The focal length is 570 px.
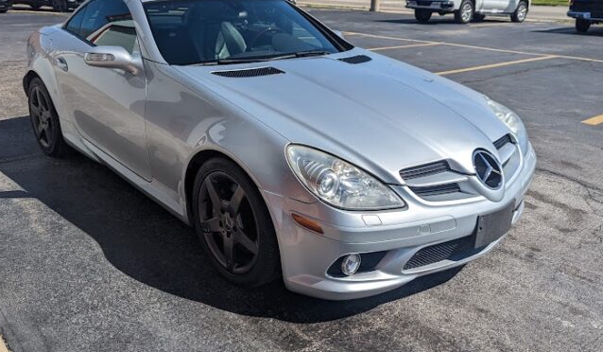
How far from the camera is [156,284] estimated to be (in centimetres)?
305

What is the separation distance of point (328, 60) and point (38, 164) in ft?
8.87

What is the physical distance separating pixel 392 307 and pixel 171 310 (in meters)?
1.10

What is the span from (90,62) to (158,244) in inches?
47.1

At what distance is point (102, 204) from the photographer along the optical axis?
158 inches

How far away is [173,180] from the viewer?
3201 mm

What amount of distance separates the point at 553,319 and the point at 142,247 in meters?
2.29

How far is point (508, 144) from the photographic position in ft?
10.3

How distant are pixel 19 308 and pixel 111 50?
1576 millimetres

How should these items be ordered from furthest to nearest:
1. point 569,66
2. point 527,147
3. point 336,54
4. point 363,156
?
point 569,66 > point 336,54 > point 527,147 > point 363,156

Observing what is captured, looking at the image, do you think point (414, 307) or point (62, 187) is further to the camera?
point (62, 187)

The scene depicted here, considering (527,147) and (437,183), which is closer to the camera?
(437,183)

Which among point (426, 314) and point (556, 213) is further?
point (556, 213)

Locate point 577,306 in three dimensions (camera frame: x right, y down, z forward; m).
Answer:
(1.41, 0.66, 2.95)

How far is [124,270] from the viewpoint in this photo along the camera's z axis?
3.18m

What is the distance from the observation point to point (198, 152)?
295cm

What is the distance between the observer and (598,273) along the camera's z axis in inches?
129

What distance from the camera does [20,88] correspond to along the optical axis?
766 centimetres

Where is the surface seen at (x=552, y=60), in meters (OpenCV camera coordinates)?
(5.05, -2.33, 11.50)

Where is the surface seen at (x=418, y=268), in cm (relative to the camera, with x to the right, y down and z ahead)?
(53, 42, 263)

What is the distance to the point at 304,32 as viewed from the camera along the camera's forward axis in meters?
4.15

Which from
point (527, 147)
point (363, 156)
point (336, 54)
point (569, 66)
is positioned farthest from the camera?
point (569, 66)

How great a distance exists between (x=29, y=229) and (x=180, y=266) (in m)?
1.12
